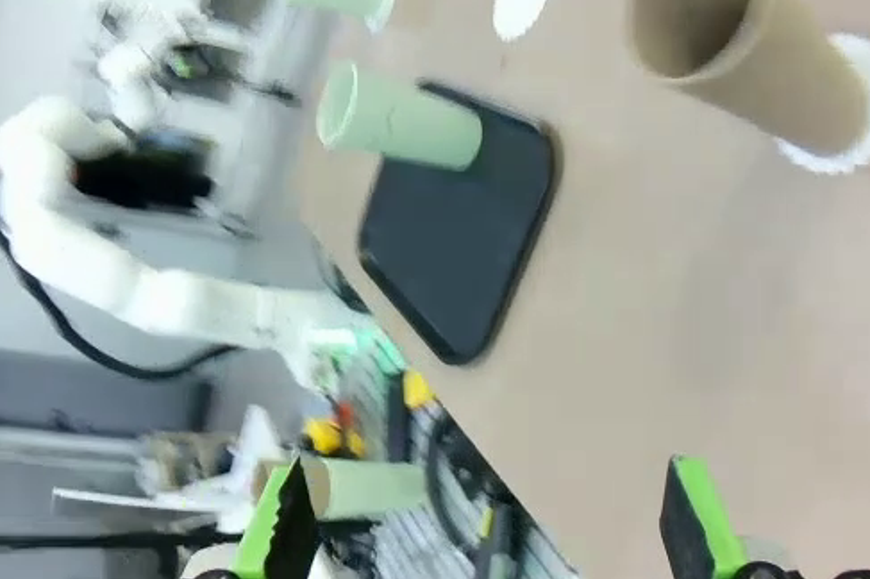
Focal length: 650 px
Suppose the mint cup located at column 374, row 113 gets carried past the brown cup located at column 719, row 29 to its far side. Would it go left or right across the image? right
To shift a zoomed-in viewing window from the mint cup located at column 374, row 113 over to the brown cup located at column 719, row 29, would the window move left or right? right
